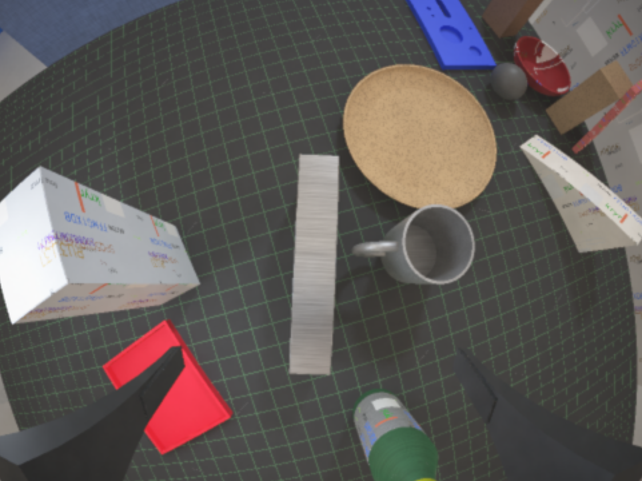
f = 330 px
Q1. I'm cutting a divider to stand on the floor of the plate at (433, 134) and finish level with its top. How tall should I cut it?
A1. 1.9 cm

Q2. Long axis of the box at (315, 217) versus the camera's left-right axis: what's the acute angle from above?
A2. 88 degrees

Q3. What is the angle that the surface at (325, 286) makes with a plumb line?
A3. 90 degrees

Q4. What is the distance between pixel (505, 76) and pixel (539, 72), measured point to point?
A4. 14.6 cm

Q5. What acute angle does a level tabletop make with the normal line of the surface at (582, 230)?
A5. 0 degrees

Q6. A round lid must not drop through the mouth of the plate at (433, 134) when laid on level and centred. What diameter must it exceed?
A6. 20.0 cm

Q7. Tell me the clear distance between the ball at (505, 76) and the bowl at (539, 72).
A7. 1.3 cm

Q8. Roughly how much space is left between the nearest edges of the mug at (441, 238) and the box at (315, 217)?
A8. 2.0 cm

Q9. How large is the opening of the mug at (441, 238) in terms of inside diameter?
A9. 6.9 cm

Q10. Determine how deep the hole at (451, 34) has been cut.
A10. 1.0 cm

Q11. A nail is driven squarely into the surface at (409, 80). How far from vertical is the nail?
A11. 28 degrees

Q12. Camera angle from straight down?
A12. 8 degrees

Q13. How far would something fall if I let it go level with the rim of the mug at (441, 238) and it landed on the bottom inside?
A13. 9.2 cm

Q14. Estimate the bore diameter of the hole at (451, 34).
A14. 4.0 cm

